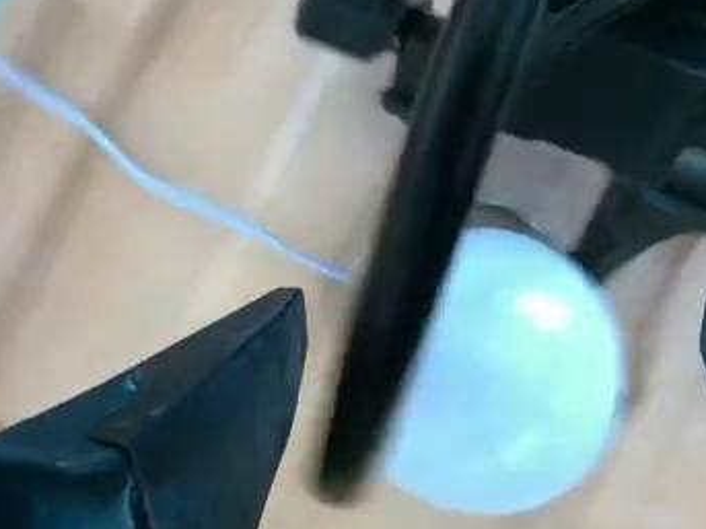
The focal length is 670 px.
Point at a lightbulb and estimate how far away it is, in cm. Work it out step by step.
Pixel: (507, 418)
Endpoints: (473, 512), (565, 256)
Size in the image = sqrt((565 - 473)**2 + (512 - 256)**2) = 272 px
Physical size ~ 5.5 cm
Depth = focal length * physical size / size in the image = 670 * 5.5 / 272 = 13.5 cm
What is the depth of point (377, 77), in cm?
28.9
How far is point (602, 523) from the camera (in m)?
0.272
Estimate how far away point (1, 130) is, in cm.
28.4
